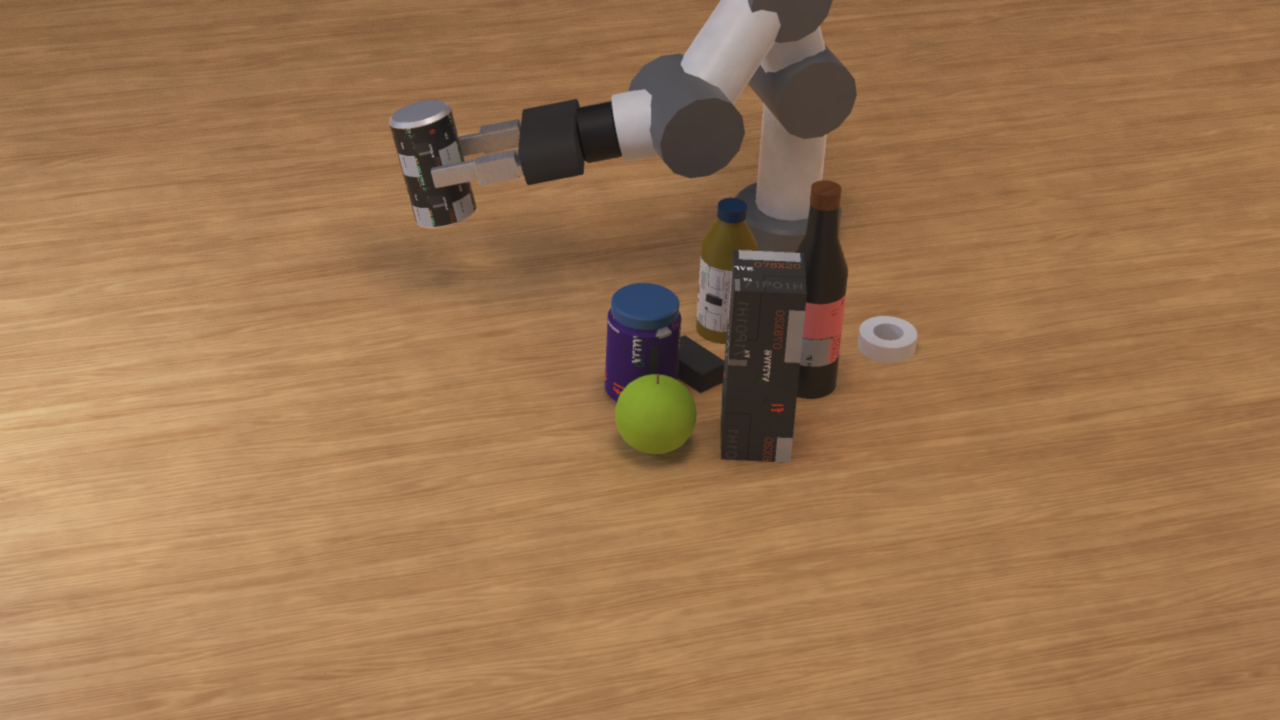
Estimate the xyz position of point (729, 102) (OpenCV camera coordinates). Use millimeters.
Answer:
(91, -261, 2547)

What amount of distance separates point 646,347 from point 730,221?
178mm

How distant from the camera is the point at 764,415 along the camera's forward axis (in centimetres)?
243.6

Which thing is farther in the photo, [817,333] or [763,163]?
[763,163]

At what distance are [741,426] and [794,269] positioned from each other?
167 millimetres

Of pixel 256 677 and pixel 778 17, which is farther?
pixel 778 17

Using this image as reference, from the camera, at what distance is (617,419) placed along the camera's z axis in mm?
2450

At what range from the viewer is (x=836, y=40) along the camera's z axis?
10.603ft

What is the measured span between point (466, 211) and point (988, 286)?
0.58 m

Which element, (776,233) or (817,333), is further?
(776,233)

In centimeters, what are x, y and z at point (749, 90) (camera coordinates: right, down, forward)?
(13.5, -33.3, 310.8)

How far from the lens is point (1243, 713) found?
219.2 cm

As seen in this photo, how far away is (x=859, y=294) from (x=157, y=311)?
0.75 metres

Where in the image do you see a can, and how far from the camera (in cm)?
(424, 152), 258.0 cm

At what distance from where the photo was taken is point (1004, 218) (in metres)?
2.88

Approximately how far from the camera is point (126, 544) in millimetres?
2317

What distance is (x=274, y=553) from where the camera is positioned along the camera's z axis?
2.31 meters

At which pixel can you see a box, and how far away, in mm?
(699,366), 2558 mm

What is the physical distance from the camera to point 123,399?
2506 millimetres
